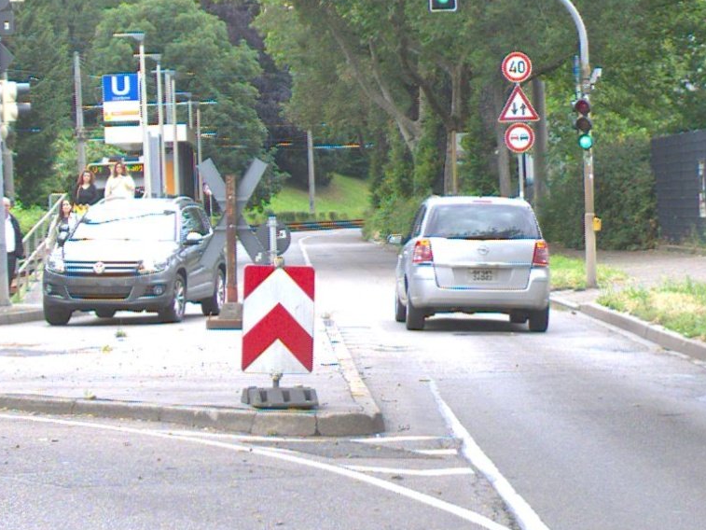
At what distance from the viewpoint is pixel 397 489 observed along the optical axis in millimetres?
17416

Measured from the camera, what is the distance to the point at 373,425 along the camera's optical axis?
839 inches

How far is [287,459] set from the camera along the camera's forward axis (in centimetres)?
1924

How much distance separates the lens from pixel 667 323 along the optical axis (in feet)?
124

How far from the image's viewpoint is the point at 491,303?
1482 inches

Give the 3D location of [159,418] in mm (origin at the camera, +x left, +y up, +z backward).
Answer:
(1355, -1063, -22355)

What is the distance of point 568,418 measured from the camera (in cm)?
2318

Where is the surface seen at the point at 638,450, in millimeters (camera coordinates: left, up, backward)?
(-1823, -1174, -20481)

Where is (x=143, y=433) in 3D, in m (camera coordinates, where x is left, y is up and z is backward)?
(1.40, -1.11, -21.27)

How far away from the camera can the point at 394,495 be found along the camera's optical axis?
1707cm

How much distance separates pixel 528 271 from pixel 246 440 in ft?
55.2

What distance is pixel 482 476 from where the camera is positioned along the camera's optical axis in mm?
18420

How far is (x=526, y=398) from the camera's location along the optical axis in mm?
25733
